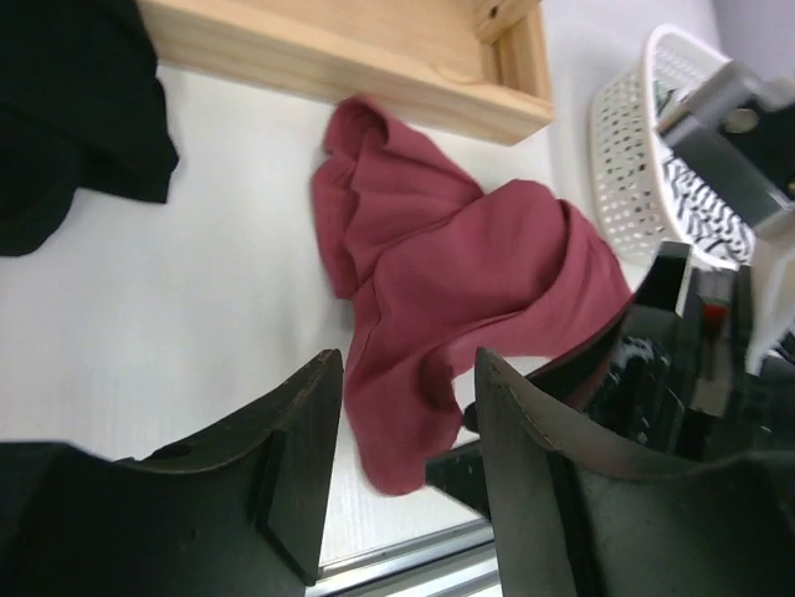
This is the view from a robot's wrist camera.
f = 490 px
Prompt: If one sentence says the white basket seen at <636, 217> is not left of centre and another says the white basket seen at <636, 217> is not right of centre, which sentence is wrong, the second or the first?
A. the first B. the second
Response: B

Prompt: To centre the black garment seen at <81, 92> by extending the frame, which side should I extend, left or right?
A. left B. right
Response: A

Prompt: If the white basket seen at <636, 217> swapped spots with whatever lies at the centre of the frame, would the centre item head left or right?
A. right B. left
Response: A

